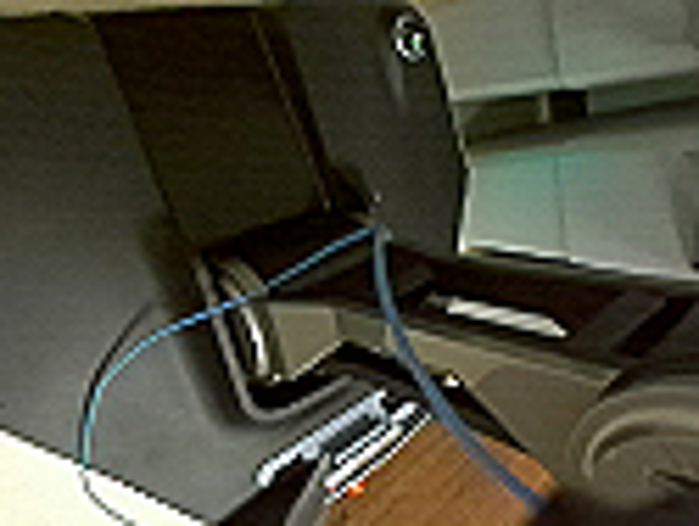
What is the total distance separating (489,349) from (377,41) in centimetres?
50.9

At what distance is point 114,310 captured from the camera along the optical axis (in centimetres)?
47.3

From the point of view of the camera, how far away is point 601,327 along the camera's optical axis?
0.255m

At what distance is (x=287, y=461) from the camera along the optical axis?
55.8 cm

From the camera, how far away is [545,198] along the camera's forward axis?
0.859m

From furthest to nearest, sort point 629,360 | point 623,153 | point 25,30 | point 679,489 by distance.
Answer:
point 623,153
point 25,30
point 629,360
point 679,489

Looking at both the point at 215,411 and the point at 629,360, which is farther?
the point at 215,411

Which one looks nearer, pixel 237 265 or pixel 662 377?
pixel 662 377

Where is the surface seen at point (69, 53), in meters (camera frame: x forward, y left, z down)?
(0.459, 0.238, -0.180)

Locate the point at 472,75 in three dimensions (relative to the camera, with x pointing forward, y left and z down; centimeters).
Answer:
(89.2, -22.1, -33.6)

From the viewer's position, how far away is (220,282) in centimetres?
47.1

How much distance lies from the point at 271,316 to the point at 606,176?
58.9 cm

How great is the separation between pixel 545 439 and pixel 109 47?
20.47 inches

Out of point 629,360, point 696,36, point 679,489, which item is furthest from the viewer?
point 696,36

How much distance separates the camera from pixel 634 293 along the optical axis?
0.897 ft

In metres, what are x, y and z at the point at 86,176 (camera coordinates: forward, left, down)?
(0.466, 0.227, -0.076)

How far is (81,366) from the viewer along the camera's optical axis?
0.461 m

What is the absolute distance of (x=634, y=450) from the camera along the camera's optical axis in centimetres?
15.3

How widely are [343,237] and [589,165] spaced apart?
489mm

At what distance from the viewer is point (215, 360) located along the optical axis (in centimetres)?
50.7

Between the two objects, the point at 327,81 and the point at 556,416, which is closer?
the point at 556,416

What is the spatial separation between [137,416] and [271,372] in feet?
0.430

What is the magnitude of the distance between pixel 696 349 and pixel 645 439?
0.108ft
